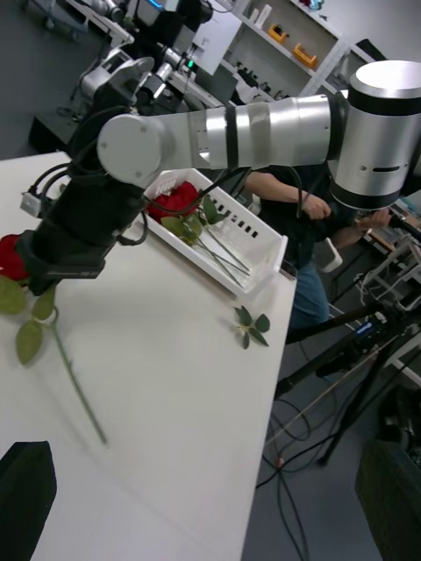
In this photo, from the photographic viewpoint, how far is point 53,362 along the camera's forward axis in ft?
1.525

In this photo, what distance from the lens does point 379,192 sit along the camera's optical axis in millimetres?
352

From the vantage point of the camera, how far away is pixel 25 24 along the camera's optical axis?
3859mm

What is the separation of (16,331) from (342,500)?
5.908 ft

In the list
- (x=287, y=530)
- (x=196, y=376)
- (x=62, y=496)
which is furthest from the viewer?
(x=287, y=530)

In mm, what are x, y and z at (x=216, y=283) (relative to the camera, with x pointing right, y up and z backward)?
(19, -7, -835)

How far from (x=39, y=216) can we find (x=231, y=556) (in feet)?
1.642

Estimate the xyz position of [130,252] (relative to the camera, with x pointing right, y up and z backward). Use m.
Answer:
(-0.167, 0.061, -0.734)

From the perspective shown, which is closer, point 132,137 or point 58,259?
point 132,137

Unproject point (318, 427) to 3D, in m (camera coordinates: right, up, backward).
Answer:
(0.624, -0.832, -1.936)

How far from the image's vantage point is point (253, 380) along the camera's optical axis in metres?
0.668

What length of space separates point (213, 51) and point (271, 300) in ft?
8.161

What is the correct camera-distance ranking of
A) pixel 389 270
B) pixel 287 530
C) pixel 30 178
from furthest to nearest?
pixel 389 270 > pixel 287 530 > pixel 30 178

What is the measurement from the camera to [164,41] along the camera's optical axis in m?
1.930

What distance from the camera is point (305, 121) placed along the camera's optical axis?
34.2 cm

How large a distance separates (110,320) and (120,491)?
10.12 inches

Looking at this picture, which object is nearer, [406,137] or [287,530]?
[406,137]

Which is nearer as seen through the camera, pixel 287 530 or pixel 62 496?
pixel 62 496

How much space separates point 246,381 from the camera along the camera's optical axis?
65.3 centimetres

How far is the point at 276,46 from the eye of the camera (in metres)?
4.682

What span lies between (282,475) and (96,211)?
1.611 meters

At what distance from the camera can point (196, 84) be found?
287.3cm

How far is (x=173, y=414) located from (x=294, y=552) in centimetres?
128.1
